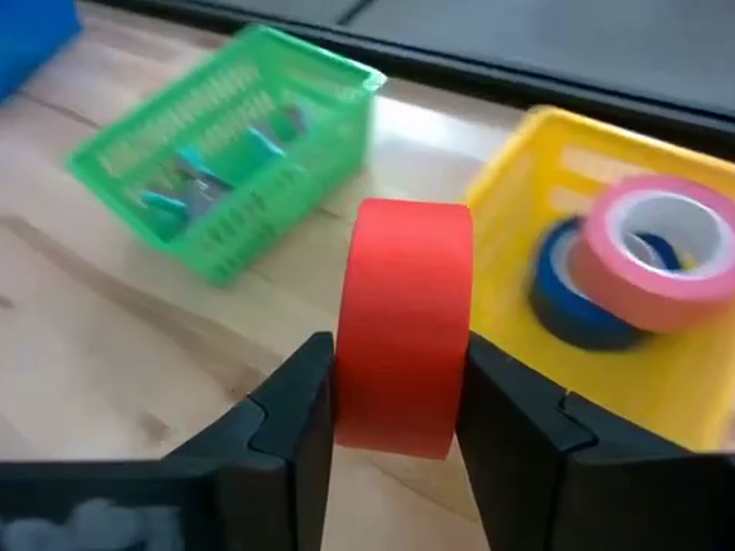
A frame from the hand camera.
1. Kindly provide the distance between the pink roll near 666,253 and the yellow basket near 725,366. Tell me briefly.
Looks like 58 mm.
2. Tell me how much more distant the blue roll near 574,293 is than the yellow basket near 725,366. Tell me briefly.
Around 37 mm, I think.
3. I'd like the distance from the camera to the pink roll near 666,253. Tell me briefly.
About 214 mm.
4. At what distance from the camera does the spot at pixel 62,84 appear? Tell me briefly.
Approximately 424 mm.
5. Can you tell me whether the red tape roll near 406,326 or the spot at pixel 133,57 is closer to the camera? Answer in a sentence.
The red tape roll near 406,326 sits closer.
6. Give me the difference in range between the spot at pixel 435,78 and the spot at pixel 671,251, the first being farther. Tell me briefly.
Roughly 136 mm.
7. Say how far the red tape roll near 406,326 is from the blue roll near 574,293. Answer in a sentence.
The distance is about 140 mm.
